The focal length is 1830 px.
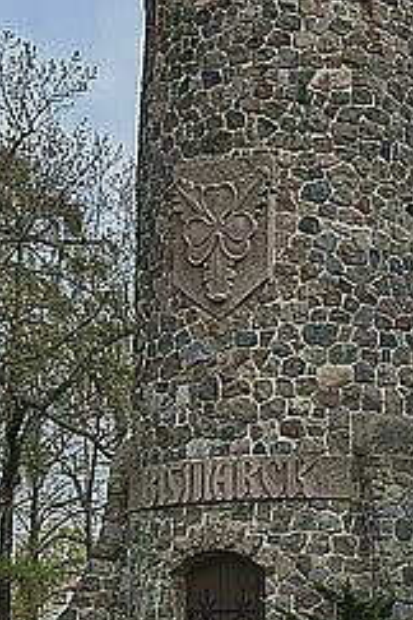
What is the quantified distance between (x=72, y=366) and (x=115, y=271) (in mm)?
2275

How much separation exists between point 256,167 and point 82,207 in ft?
37.9

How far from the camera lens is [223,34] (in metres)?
21.8

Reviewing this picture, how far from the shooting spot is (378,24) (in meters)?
21.9

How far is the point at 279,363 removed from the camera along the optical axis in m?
20.7

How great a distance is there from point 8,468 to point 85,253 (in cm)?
386

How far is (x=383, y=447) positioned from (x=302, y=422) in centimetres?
97

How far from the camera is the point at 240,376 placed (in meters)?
20.8

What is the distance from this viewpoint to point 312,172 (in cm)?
2119

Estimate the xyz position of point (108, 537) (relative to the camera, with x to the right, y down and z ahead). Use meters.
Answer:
(-1.16, 2.68, 22.22)

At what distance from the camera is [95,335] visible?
104 feet

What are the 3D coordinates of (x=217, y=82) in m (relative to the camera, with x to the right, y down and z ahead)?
(0.13, -2.70, 21.69)

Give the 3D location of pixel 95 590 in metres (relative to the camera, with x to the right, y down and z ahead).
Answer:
(-1.29, 3.28, 22.03)

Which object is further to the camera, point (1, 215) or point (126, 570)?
point (1, 215)

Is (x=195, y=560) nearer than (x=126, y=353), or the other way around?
(x=195, y=560)

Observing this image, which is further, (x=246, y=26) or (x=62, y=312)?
(x=62, y=312)

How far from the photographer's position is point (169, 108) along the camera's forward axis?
73.0 ft

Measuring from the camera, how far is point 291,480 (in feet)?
66.8

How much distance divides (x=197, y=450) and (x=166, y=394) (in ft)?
2.92

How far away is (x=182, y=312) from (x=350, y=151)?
2.72m

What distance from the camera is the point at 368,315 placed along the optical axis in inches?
829
